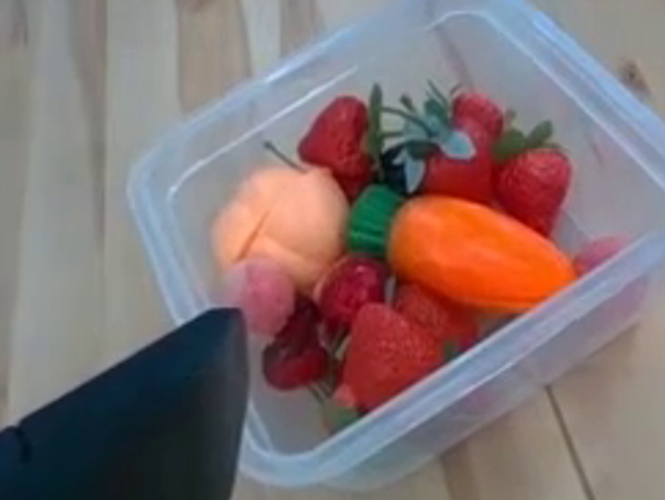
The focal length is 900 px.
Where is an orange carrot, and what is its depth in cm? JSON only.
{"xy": [454, 243], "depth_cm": 32.1}
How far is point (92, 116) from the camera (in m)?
0.49
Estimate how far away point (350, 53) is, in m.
0.37
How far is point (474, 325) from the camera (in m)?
0.32
